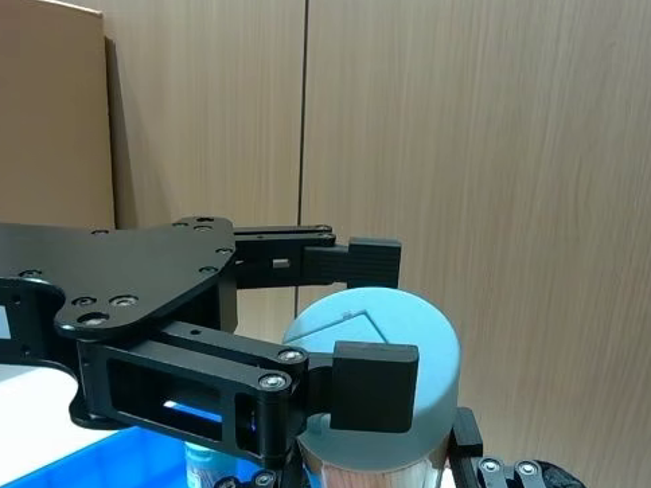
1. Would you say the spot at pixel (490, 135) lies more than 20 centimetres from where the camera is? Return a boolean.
true
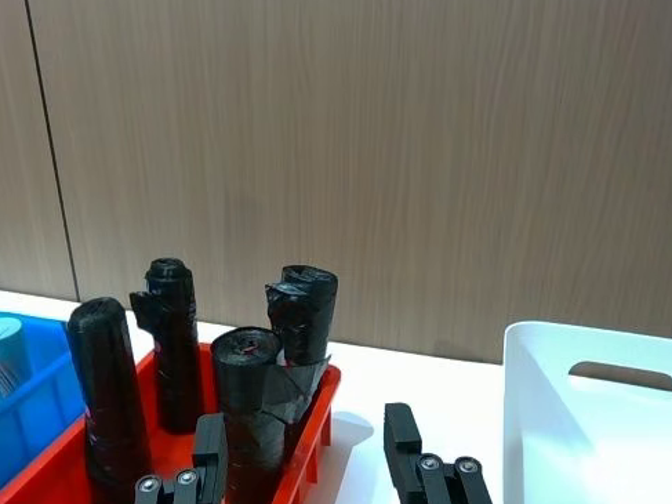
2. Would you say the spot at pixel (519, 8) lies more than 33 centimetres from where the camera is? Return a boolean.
true
